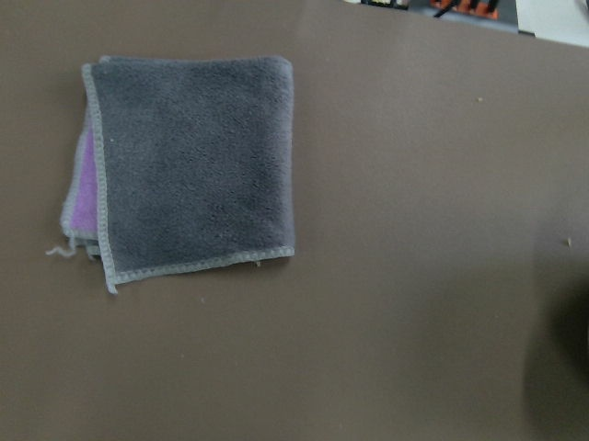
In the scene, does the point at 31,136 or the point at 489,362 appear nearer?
the point at 489,362

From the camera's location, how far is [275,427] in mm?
230

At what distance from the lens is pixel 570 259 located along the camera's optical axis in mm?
248

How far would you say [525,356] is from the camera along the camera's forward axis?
0.238m

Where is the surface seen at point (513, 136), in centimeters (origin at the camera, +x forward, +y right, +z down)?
(26.2, 13.4, -5.1)

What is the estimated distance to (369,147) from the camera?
259 millimetres

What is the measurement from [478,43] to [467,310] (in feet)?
0.557

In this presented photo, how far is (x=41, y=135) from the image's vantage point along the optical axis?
0.260 meters

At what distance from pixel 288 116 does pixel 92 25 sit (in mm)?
144

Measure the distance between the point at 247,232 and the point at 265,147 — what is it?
5.1 cm

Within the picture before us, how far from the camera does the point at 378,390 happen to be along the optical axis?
0.769ft

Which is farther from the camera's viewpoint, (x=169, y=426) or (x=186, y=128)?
(x=186, y=128)

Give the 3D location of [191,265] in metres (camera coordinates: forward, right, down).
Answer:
(0.239, -0.058, 0.026)

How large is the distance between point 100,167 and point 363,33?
0.599 feet

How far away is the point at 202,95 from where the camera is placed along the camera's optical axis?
0.836 feet

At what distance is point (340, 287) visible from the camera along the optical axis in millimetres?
244

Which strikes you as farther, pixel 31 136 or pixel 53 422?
pixel 31 136

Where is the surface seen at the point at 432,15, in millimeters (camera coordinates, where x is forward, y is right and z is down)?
(288, 92, -139)

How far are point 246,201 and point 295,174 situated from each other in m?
0.035

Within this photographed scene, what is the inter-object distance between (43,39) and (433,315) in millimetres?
295

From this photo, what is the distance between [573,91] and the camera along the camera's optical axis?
10.54 inches
